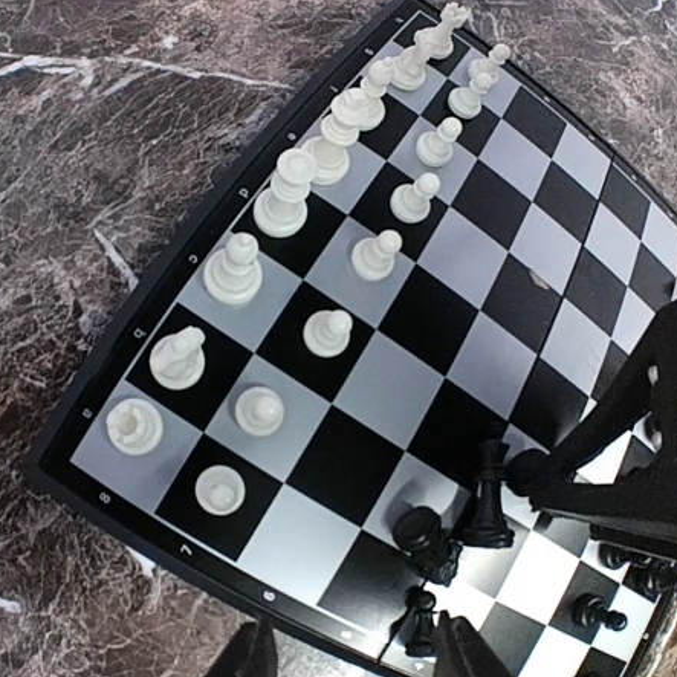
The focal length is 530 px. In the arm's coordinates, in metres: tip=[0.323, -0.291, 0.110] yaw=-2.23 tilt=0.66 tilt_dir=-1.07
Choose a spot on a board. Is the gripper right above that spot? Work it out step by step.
Board: at (544, 259)
Going straight down, the gripper lands at: (283, 566)
Error right in the image ≈ 0.114 m
Error up in the image ≈ 0.120 m
Image right, in the arm's axes = (cos(yaw), sin(yaw)) = (cos(-2.23), sin(-2.23)) = (-0.612, -0.790)
Image up, in the arm's axes = (-sin(yaw), cos(yaw)) = (0.790, -0.612)
Move = error right × image right + error up × image up = 0.114 × (-0.612, -0.790) + 0.120 × (0.790, -0.612) = (0.025, -0.163) m
New position = tip + move = (0.323, -0.291) + (0.025, -0.163) = (0.348, -0.454) m
Distance to move = √(0.025² + (-0.163)²) = 0.165 m
Lined up (within 0.02 m)? 0.165 ≥ 0.02, so no
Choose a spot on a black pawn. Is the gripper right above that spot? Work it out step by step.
Black pawn: at (592, 613)
Going straight down, the gripper lands at: (283, 566)
Error right in the image ≈ 0.130 m
Error up in the image ≈ -0.035 m
Image right, in the arm's axes = (cos(yaw), sin(yaw)) = (cos(-2.23), sin(-2.23)) = (-0.612, -0.790)
Image up, in the arm's axes = (-sin(yaw), cos(yaw)) = (0.790, -0.612)
Move = error right × image right + error up × image up = 0.130 × (-0.612, -0.790) + (-0.035) × (0.790, -0.612) = (-0.107, -0.081) m
New position = tip + move = (0.323, -0.291) + (-0.107, -0.081) = (0.216, -0.372) m
Distance to move = √((-0.107)² + (-0.081)²) = 0.134 m
Lined up (within 0.02 m)? 0.134 ≥ 0.02, so no
